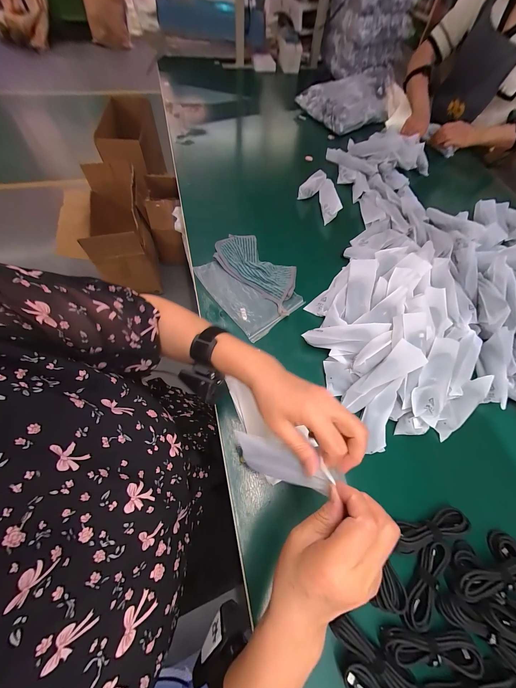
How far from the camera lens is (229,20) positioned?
39.44 inches

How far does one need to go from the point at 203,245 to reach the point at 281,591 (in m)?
1.079

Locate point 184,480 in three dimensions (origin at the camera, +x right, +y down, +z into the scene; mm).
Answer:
(-79, 148, 252)

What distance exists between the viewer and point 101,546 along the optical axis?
0.173 metres

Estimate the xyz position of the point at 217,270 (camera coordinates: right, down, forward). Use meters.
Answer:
(-0.087, -0.155, 0.541)

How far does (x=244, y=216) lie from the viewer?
0.983 m

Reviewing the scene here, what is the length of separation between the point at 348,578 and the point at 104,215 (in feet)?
6.491

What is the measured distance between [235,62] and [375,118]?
750 millimetres

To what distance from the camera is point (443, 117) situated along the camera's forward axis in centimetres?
87.7

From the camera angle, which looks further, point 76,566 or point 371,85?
point 371,85

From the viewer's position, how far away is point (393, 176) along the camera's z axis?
0.720 metres

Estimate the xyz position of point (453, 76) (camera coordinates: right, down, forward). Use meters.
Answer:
(0.629, -0.852, 0.821)

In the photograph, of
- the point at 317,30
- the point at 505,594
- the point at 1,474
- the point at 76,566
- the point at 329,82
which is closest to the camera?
the point at 1,474

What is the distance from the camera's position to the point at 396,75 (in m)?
1.058

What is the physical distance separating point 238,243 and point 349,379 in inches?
15.13

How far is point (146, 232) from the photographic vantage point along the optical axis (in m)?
1.353

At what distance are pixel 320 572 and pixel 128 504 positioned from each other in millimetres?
158

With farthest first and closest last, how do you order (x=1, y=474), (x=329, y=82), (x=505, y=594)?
(x=329, y=82) → (x=505, y=594) → (x=1, y=474)

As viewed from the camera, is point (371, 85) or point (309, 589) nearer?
point (309, 589)

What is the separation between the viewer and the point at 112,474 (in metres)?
0.191

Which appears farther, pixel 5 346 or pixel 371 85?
pixel 371 85

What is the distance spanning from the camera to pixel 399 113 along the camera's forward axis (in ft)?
2.956

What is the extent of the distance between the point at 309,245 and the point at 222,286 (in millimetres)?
432
